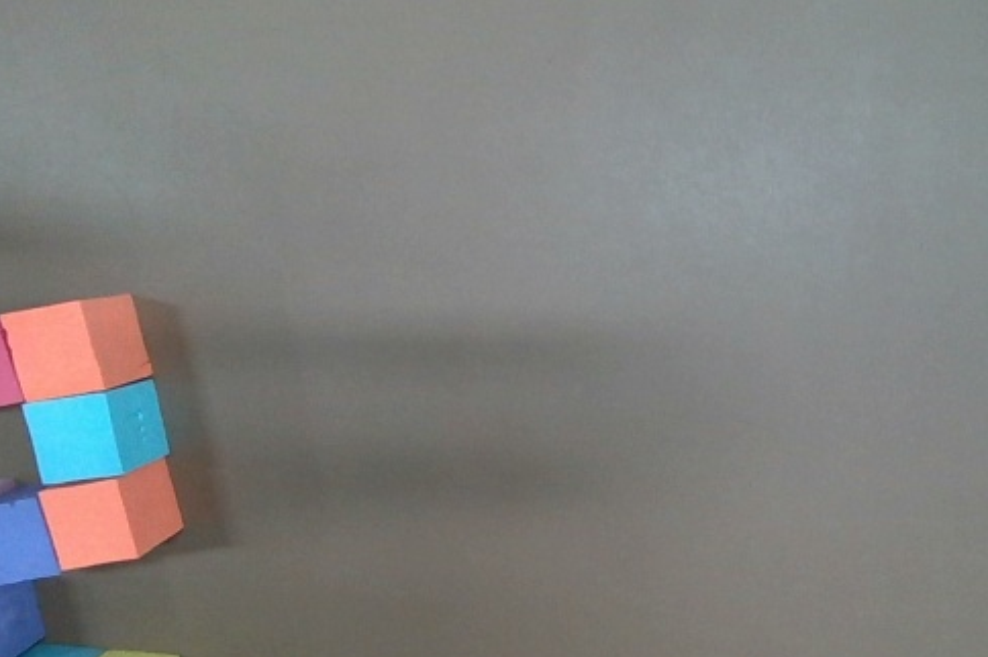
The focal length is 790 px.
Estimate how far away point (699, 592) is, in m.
0.594
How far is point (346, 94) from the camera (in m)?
0.542
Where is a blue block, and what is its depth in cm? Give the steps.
Location: (92, 435)
Edge pixels: (89, 395), (105, 475)
Apparent size = √((105 − 89)² + (475 − 395)²) = 82 px
Physical size ≈ 5.6 cm
Depth = focal length × physical size ÷ apparent size = 790 × 5.6 ÷ 82 = 54.0 cm
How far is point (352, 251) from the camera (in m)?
0.562
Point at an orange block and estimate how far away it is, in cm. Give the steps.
Location: (111, 521)
Edge pixels: (104, 480), (123, 560)
Apparent size = √((123 − 104)² + (560 − 480)²) = 82 px
Physical size ≈ 5.8 cm
Depth = focal length × physical size ÷ apparent size = 790 × 5.8 ÷ 82 = 55.9 cm
